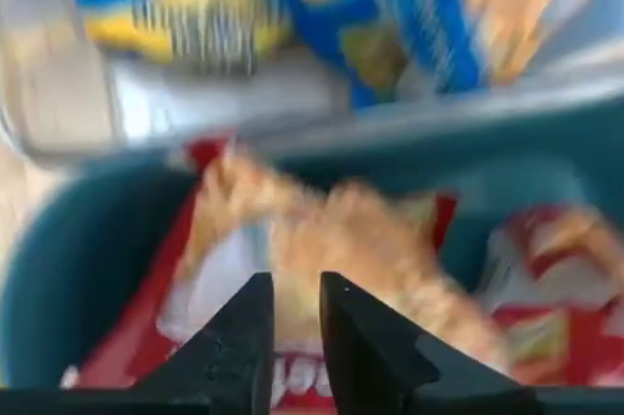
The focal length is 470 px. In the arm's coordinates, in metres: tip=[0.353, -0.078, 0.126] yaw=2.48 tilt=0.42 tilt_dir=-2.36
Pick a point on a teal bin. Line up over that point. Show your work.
Teal bin: at (620, 154)
Where the gripper would land: (291, 280)
Error right in the picture: about 0.152 m
Error up in the picture: about 0.049 m
Picture right, in the arm's axes = (cos(yaw), sin(yaw)) = (cos(2.48), sin(2.48)) = (-0.789, 0.614)
Picture up, in the arm's axes = (-sin(yaw), cos(yaw)) = (-0.614, -0.789)
Move = error right * picture right + error up * picture up = 0.152 * (-0.789, 0.614) + 0.049 * (-0.614, -0.789) = (-0.150, 0.055) m
New position = tip + move = (0.353, -0.078) + (-0.150, 0.055) = (0.203, -0.023) m
Length of the move = sqrt((-0.150)^2 + 0.055^2) = 0.160 m
Lined up to begin with (within 0.02 m)? 0.160 >= 0.02, so no
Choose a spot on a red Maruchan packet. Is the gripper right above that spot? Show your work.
Red Maruchan packet: at (568, 297)
Where the gripper would land: (291, 280)
Error right in the picture: about 0.106 m
Error up in the picture: about -0.010 m
Picture right, in the arm's axes = (cos(yaw), sin(yaw)) = (cos(2.48), sin(2.48)) = (-0.789, 0.614)
Picture up, in the arm's axes = (-sin(yaw), cos(yaw)) = (-0.614, -0.789)
Move = error right * picture right + error up * picture up = 0.106 * (-0.789, 0.614) + (-0.010) * (-0.614, -0.789) = (-0.077, 0.073) m
New position = tip + move = (0.353, -0.078) + (-0.077, 0.073) = (0.276, -0.005) m
Length of the move = sqrt((-0.077)^2 + 0.073^2) = 0.106 m
Lined up (within 0.02 m)? 0.106 >= 0.02, so no
